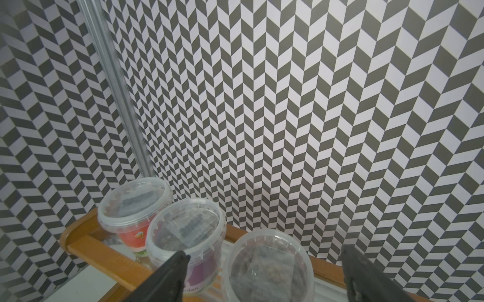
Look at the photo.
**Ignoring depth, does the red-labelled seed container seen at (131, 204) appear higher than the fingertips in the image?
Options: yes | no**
yes

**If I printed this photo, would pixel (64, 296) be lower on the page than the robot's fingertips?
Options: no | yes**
yes

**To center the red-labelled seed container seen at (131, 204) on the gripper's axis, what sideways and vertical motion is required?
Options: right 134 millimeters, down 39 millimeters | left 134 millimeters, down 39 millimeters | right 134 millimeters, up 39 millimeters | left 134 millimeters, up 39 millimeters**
left 134 millimeters, down 39 millimeters

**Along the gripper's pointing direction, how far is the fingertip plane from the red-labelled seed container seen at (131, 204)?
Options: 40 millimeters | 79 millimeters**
79 millimeters

